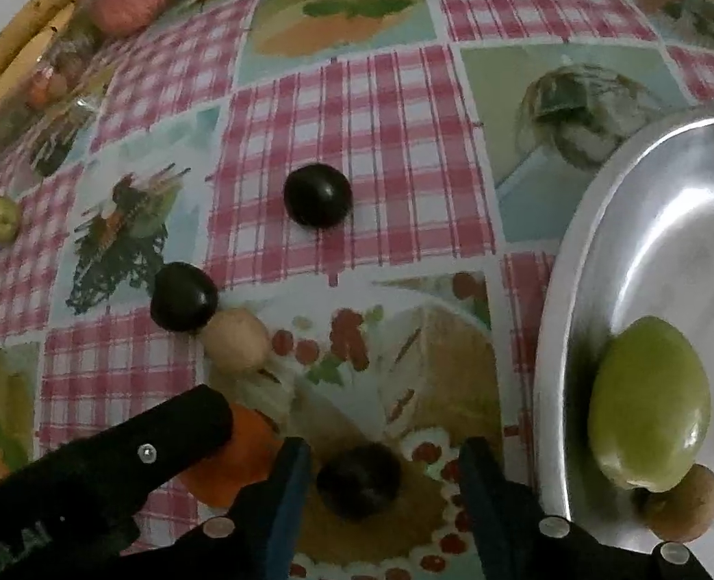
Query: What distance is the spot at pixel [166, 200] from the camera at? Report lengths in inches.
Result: ~7.9 in
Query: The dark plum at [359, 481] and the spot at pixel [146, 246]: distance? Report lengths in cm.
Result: ~15.6 cm
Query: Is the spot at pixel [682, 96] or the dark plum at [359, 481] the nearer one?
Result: the dark plum at [359, 481]
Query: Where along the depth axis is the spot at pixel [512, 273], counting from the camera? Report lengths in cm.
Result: ~14.1 cm
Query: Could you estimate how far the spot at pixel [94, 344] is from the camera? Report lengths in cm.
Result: ~18.4 cm
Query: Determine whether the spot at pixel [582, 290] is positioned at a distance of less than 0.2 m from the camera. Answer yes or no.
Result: yes
